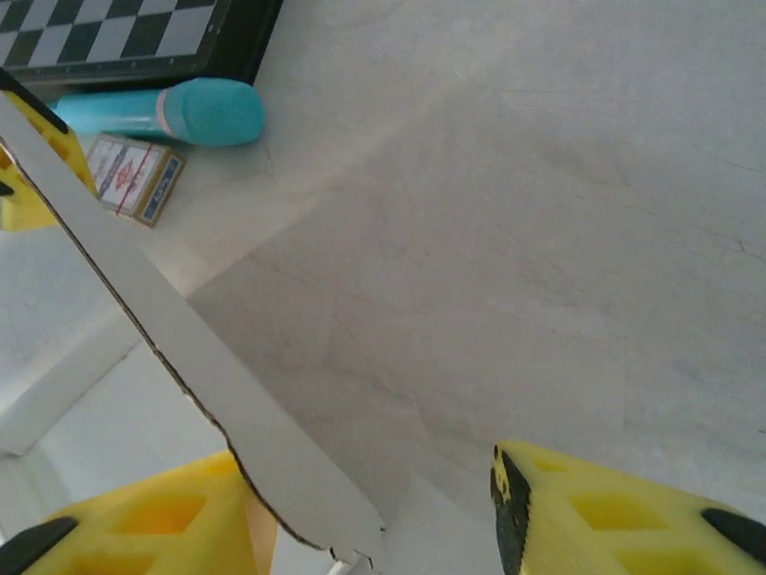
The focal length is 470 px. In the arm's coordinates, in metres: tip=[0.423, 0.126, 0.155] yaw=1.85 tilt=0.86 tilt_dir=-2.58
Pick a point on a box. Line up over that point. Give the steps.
Box: pixel (134, 173)
Going straight down, the gripper lands at: (479, 463)
Offset right in the image ~ -0.231 m
Offset up in the image ~ 0.202 m
Image right, in the arm's axes = (cos(yaw), sin(yaw)) = (cos(1.85), sin(1.85)) = (-0.276, 0.961)
Image up, in the arm's axes = (-sin(yaw), cos(yaw)) = (-0.961, -0.276)
Move = offset right * image right + offset up * image up = -0.231 * (-0.276, 0.961) + 0.202 * (-0.961, -0.276) = (-0.130, -0.278) m
Goal = tip + move = (0.423, 0.126) + (-0.130, -0.278) = (0.293, -0.152) m
Distance to move = sqrt((-0.130)**2 + (-0.278)**2) = 0.307 m
Already lined up (within 0.02 m)? 0.307 >= 0.02, so no
